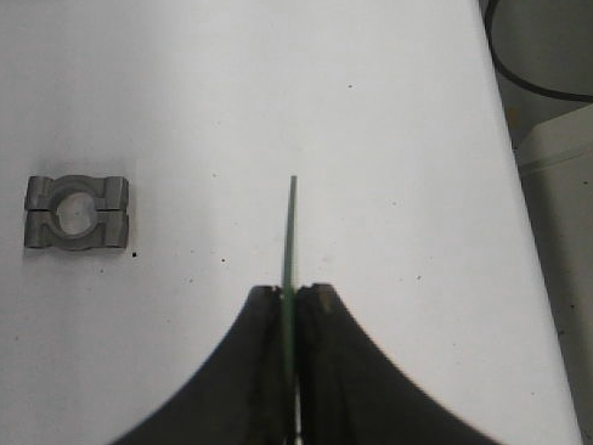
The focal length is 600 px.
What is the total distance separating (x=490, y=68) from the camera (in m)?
0.349

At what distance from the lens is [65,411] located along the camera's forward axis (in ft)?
1.028

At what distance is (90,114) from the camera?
347mm

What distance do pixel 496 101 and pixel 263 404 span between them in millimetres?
311

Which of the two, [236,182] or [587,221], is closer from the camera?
[236,182]

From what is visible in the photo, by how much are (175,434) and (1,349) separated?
295mm

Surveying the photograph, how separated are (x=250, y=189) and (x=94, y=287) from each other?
0.100 m

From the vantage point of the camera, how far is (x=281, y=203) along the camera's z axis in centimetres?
33.4

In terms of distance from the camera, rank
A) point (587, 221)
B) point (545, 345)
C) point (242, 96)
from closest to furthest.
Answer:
point (545, 345) → point (242, 96) → point (587, 221)

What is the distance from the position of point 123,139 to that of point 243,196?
7.8 cm

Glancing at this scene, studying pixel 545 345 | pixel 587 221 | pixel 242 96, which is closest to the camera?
pixel 545 345

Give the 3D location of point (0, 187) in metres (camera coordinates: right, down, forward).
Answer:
(-0.167, -0.020, 0.339)

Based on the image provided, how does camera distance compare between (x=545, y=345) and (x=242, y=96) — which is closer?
(x=545, y=345)

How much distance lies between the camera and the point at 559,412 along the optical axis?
1.013 ft

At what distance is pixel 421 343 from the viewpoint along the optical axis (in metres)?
0.317

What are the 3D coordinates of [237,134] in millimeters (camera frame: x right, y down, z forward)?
(-34, -51, 343)

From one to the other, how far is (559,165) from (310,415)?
0.773 meters

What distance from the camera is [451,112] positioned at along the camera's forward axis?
343mm

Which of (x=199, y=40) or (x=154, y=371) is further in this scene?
(x=199, y=40)

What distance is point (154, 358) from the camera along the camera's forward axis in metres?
0.318

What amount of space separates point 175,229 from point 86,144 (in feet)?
0.242

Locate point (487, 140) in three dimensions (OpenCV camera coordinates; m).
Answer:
(0.108, -0.047, 0.340)

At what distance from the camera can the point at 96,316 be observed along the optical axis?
12.71 inches
